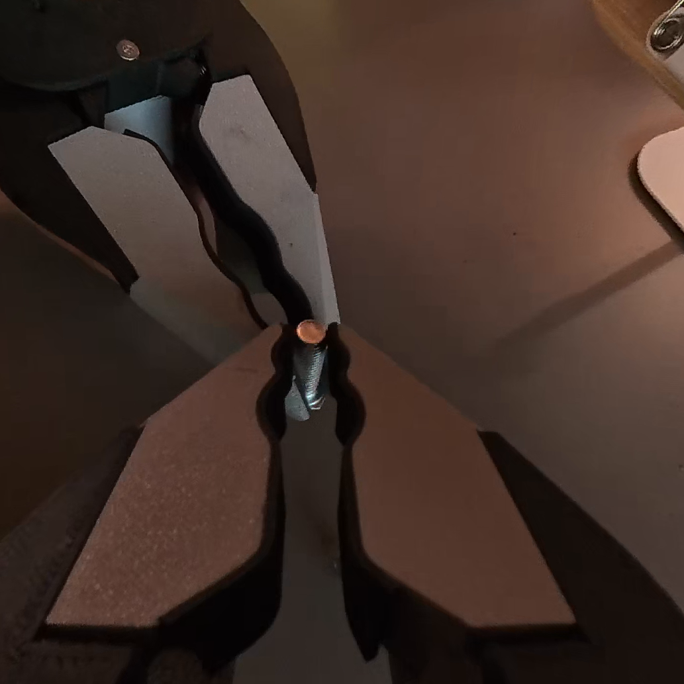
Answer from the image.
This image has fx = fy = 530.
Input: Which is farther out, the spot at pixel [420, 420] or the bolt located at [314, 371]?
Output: The bolt located at [314, 371]
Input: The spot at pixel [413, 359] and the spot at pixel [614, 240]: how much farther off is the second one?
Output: Roughly 1.5 inches
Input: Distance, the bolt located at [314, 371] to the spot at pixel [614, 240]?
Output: Roughly 7.7 inches
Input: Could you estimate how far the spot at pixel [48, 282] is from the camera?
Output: Roughly 9.5 inches
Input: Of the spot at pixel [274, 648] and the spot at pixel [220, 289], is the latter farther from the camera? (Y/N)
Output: N
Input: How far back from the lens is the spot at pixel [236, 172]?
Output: Roughly 6.3 inches
